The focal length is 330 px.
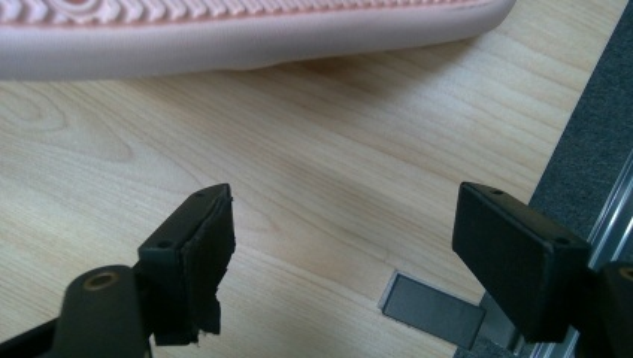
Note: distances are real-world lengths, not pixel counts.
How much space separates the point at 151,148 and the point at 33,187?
6.2 cm

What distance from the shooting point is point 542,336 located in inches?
2.77

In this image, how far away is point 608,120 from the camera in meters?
0.774

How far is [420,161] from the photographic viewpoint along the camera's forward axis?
153 mm

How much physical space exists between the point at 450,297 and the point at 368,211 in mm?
55

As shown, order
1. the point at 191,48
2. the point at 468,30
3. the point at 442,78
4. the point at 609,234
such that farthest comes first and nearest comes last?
the point at 609,234 > the point at 442,78 > the point at 468,30 > the point at 191,48

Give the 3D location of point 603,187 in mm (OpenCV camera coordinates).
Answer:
(691, 20, 773)

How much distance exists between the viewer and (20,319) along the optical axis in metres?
0.158

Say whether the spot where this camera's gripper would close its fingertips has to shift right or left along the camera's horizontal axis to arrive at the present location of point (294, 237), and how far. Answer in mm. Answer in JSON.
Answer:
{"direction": "left", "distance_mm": 19}

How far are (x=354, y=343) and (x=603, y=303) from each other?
112 millimetres

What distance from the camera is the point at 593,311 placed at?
6.4 centimetres

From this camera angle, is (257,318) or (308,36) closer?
(308,36)

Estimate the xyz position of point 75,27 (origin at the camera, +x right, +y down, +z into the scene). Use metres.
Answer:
(-0.058, -0.036, 0.077)

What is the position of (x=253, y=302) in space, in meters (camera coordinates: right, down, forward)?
(-0.030, 0.059, 0.154)

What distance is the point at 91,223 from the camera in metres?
0.157

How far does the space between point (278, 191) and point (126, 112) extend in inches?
3.32

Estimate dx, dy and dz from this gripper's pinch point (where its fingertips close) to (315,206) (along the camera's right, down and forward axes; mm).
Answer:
(-9, 7, 41)

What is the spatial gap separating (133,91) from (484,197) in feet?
0.522

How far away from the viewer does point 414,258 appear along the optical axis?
0.152 metres

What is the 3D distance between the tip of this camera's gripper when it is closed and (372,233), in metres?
0.048

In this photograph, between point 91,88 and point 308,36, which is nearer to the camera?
point 308,36

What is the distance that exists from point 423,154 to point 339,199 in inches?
1.76

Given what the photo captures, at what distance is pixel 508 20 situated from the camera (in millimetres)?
152

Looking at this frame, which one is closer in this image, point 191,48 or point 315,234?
point 191,48

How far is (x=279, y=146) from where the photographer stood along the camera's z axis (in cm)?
15.5

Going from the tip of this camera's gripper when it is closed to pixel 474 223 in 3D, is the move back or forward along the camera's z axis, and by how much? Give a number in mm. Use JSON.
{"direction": "back", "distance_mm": 21}

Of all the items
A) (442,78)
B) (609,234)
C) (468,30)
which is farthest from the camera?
(609,234)
